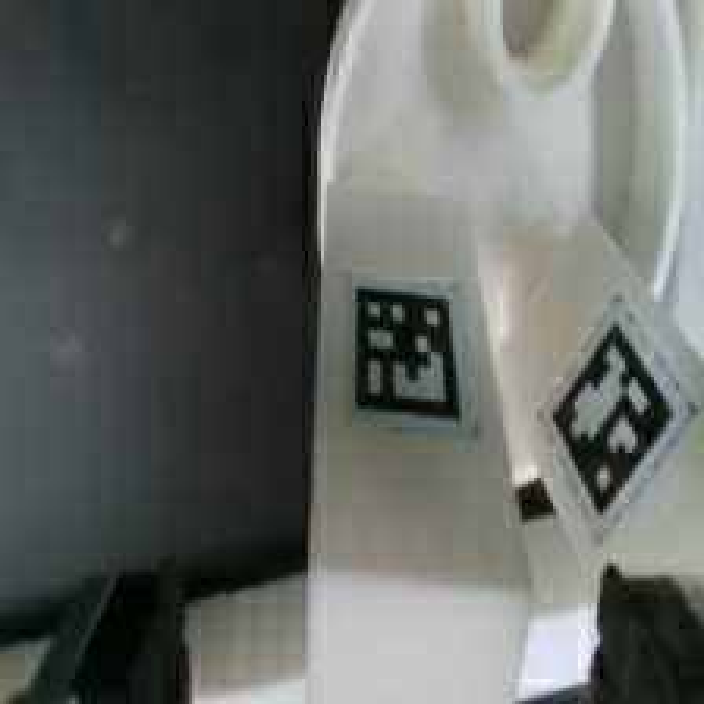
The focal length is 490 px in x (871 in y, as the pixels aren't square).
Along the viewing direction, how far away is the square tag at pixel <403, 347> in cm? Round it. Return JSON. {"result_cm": 10}
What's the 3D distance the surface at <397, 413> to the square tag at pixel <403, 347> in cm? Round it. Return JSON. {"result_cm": 1}
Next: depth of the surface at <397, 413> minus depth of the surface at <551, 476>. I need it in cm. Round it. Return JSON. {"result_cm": -4}
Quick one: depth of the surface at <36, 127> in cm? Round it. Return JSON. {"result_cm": 15}
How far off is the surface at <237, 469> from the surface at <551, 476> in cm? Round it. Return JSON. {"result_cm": 11}
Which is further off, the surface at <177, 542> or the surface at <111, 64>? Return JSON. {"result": "surface at <177, 542>"}
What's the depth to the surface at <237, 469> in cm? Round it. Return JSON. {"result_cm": 19}
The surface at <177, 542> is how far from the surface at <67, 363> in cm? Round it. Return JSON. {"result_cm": 5}
